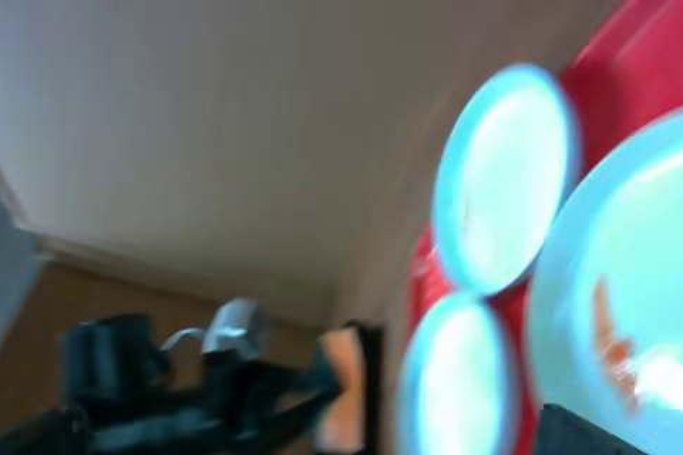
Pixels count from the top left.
forward distance from fingertips along the approach axis to the dirty plate located at (649,319) - 136 millimeters.
the dirty plate located at (649,319) left-right offset from the fingertips - Right: 178 millimeters.
